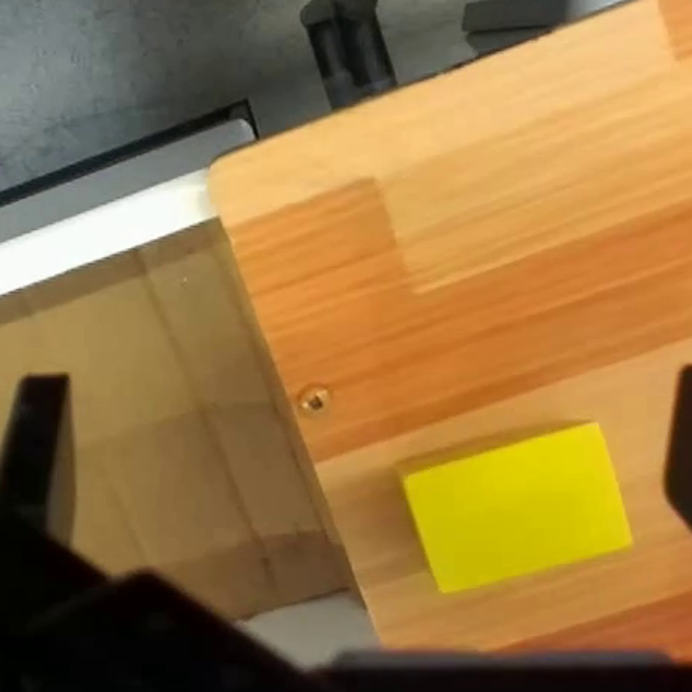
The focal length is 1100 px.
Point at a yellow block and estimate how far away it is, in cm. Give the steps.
Location: (513, 507)
Edge pixels: (420, 538), (615, 482)
Span in pixels = sqrt((615 - 420)**2 + (538 - 482)**2) = 203 px
Physical span ~ 4.9 cm
Distance from the camera = focal length * physical span / span in pixels = 1100 * 4.9 / 203 = 26.6 cm
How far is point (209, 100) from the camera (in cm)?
85.9
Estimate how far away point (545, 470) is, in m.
0.266
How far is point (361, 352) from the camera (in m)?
0.269
